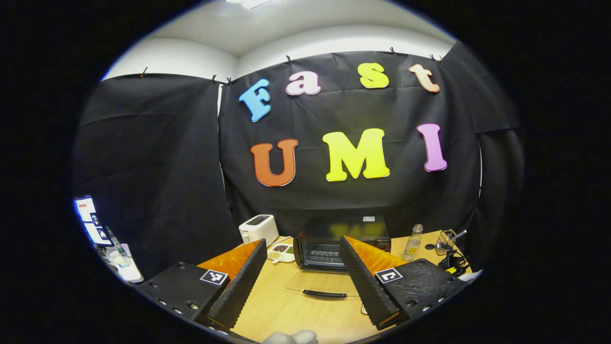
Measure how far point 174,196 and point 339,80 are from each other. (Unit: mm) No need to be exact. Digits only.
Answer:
1216
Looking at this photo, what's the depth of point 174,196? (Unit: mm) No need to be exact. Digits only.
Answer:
636
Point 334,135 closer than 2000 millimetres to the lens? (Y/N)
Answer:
Y
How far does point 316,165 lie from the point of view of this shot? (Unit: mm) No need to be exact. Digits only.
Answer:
786
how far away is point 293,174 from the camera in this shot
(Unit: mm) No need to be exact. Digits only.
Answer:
821
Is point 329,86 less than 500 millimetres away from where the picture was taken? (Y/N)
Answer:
N
